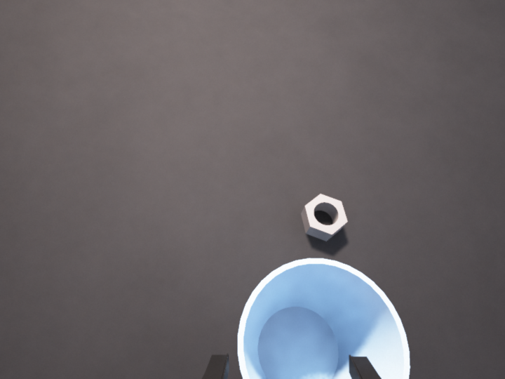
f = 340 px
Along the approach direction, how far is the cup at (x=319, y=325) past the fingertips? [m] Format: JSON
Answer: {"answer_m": 0.094}
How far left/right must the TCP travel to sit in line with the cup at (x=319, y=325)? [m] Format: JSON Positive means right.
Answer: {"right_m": 0.029}
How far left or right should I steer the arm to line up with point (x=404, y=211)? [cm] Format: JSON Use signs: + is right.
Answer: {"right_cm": 11.5}
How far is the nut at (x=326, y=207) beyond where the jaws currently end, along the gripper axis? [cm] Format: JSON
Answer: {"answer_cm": 13.9}
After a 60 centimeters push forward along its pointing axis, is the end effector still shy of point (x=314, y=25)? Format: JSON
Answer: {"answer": false}
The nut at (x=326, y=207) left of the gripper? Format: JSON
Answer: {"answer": false}
